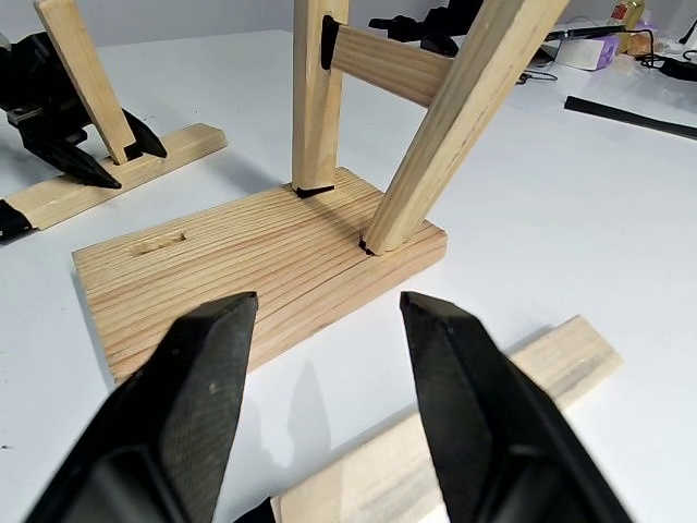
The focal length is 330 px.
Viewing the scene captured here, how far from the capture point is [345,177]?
0.917 feet

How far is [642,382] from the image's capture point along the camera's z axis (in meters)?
0.182

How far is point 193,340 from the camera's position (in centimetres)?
6.8

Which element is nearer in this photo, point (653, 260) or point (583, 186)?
point (653, 260)

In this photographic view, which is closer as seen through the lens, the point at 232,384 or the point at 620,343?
the point at 232,384

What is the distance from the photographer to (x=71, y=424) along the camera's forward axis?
16.0cm

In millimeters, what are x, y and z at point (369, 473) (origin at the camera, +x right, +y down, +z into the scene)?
(11, 78, 133)

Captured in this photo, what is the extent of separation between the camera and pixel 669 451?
158 millimetres

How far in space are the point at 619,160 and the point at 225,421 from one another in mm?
458

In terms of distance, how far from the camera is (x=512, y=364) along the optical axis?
6.5 cm

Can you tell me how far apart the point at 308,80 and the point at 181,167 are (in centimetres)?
17.8

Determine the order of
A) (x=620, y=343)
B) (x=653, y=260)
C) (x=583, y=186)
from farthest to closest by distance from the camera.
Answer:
(x=583, y=186), (x=653, y=260), (x=620, y=343)

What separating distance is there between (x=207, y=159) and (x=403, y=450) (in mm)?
322

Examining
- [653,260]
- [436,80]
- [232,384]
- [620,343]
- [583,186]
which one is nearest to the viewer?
[232,384]

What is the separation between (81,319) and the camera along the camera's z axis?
200 millimetres

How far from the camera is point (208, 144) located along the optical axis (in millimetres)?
341

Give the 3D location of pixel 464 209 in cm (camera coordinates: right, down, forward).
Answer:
(10.8, -6.2, 29.1)

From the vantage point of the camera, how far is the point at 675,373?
0.611ft

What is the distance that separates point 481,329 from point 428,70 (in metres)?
0.143

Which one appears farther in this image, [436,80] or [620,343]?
[620,343]

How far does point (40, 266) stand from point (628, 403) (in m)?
0.372

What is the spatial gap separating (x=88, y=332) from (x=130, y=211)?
0.122m

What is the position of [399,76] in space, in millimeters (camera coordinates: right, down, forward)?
(30, -106, 173)
